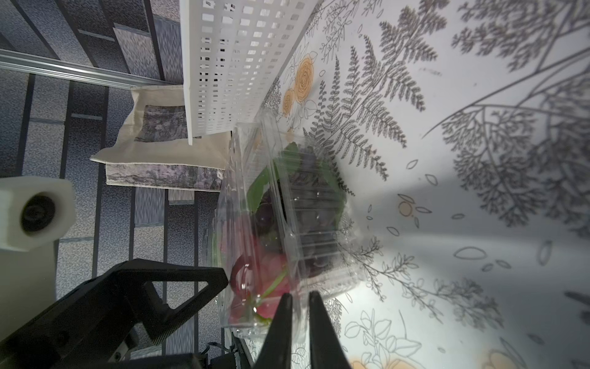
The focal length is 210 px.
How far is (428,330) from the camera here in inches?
3.84

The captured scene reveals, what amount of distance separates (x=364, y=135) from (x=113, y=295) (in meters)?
0.21

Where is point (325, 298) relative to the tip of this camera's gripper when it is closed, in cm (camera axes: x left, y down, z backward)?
(-1.9, 2.1, -4.6)

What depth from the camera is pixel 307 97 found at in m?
0.20

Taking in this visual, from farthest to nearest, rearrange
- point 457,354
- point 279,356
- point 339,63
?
point 339,63
point 457,354
point 279,356

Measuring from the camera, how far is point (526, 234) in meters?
0.07

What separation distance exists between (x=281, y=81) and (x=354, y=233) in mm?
205

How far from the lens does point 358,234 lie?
0.14 metres

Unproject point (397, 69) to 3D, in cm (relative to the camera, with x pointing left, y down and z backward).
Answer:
(-5.4, -5.9, -11.2)

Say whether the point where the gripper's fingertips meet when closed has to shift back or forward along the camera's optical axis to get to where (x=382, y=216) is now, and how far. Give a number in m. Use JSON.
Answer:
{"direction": "forward", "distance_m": 0.026}

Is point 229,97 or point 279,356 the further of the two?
point 229,97

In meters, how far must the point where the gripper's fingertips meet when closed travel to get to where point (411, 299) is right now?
0.06

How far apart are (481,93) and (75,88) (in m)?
1.01

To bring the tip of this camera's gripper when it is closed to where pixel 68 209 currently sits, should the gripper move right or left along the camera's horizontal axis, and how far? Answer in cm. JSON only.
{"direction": "left", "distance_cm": 14.5}

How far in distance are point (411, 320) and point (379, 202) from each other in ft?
0.19

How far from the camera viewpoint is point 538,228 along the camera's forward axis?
0.07m

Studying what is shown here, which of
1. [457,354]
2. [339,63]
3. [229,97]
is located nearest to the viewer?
[457,354]

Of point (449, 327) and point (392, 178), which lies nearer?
point (449, 327)

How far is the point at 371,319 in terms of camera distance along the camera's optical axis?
0.422 ft

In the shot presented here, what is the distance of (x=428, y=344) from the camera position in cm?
9.7

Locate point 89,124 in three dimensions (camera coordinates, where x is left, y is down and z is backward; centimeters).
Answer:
(66.8, -18.6, -66.2)

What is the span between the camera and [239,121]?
343 millimetres

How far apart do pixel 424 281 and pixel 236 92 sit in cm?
25.5

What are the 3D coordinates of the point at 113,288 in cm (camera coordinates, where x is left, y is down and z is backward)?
(13.4, 7.0, -15.0)

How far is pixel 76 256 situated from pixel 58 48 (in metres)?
0.56

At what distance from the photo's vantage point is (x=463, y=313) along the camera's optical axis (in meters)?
0.09

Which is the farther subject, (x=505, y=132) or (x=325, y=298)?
(x=325, y=298)
